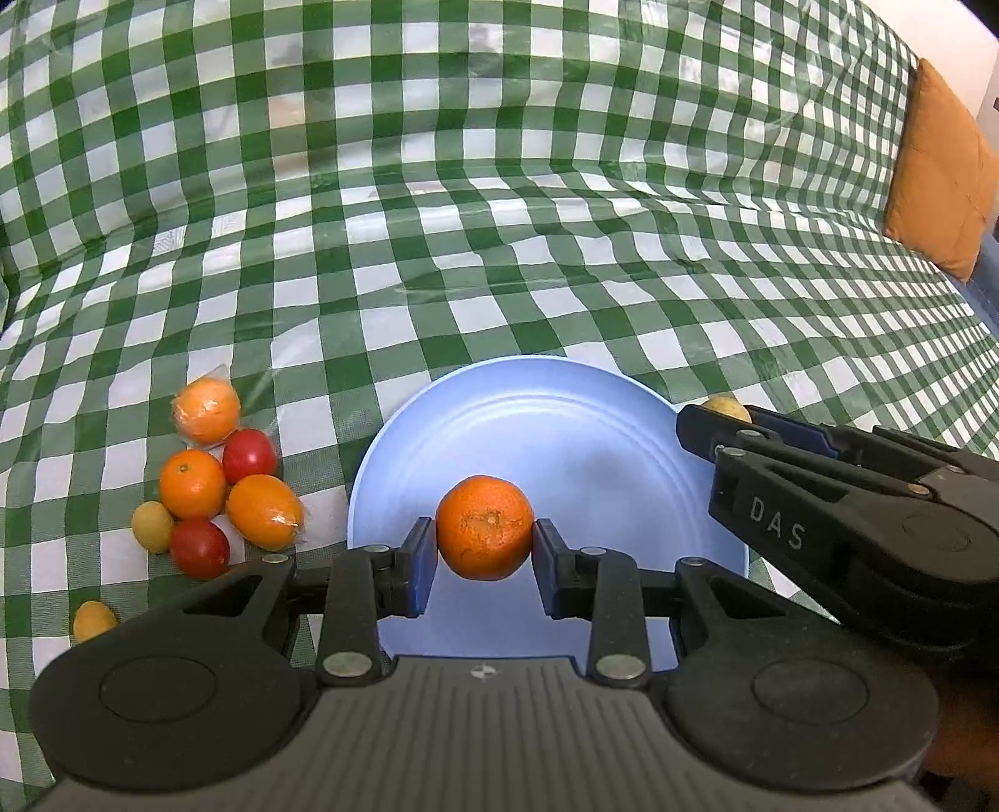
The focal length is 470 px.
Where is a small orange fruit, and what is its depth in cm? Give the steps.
Position in the image: (484, 517)
Edges: (479, 580), (488, 476)
Size in pixels = sqrt((488 - 479)^2 + (580 - 476)^2) = 104 px
Physical size ≈ 3.1 cm
Distance = focal length * physical size / size in pixels = 470 * 3.1 / 104 = 14.0 cm
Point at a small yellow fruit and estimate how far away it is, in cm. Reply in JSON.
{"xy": [150, 519], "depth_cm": 18.6}
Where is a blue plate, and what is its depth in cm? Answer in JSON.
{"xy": [598, 461], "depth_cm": 25.3}
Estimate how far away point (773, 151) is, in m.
0.474
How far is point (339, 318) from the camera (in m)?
0.287
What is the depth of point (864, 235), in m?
0.536
